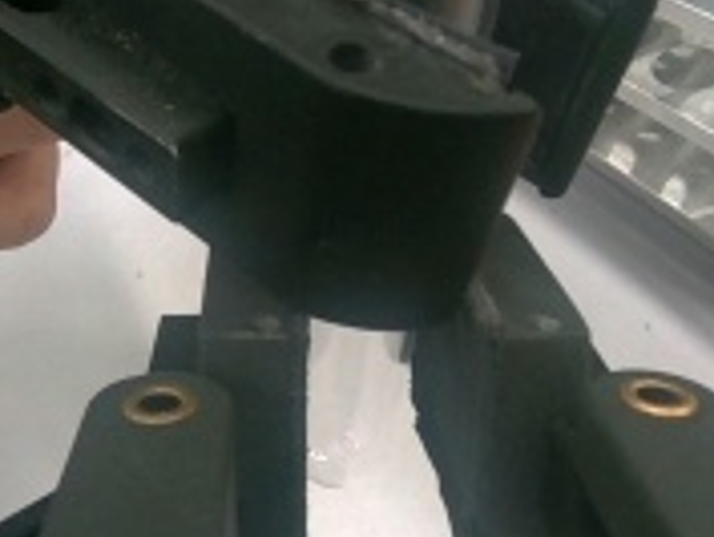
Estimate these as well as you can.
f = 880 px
### For this image, determine the depth of the spot at pixel [494, 438]. I need it in inches.
3.1

### What's the camera depth reading for the spot at pixel [607, 143] in inches?
10.1

### What's the distance to the spot at pixel [235, 361] from the camera position in inches?
3.1

### Roughly how far is the spot at pixel [659, 272] from the spot at pixel [607, 143] in the actual scene in inches?
1.6

